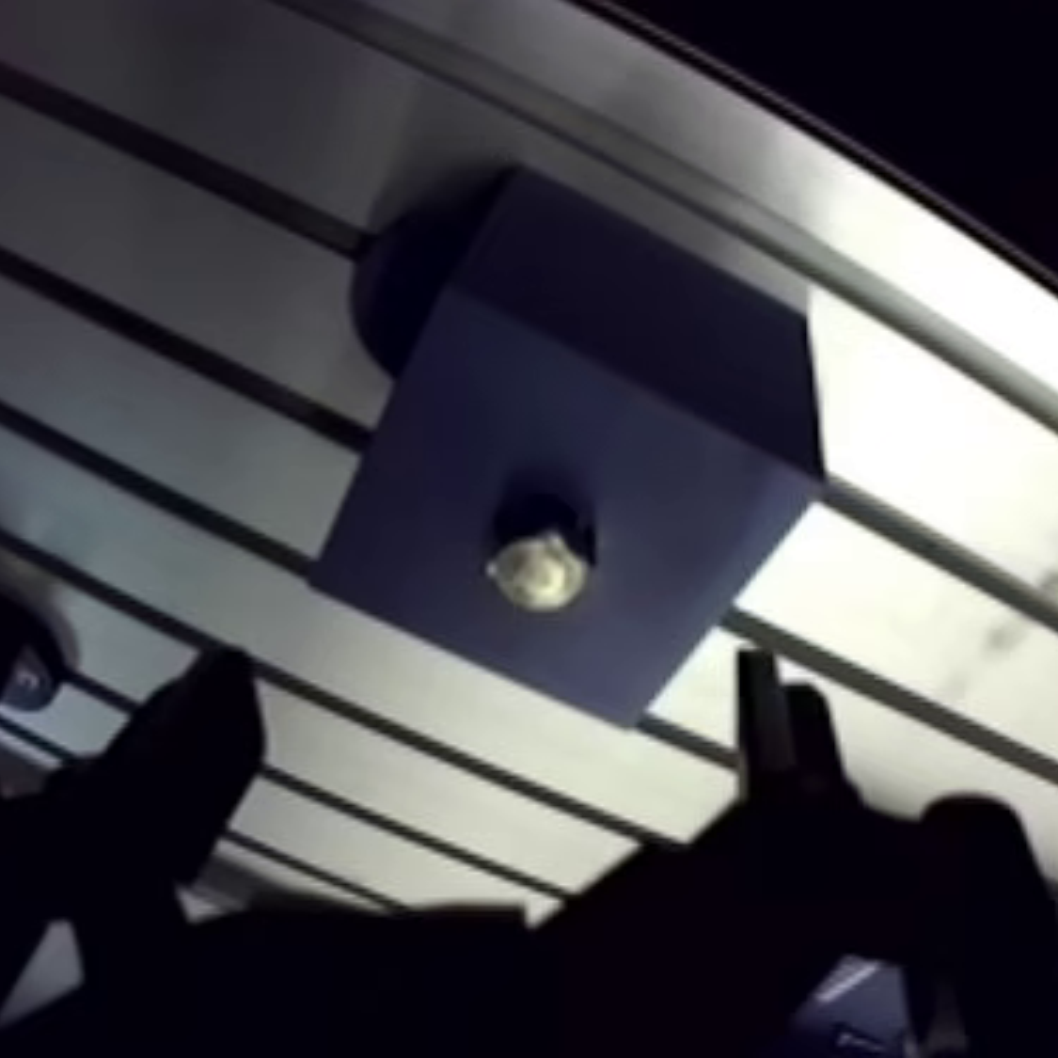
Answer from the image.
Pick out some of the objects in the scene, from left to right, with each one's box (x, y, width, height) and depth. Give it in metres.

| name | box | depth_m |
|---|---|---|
| dark blue box | [313, 172, 511, 553] | 0.174 |
| silver metal knob | [485, 530, 105, 82] | 0.192 |

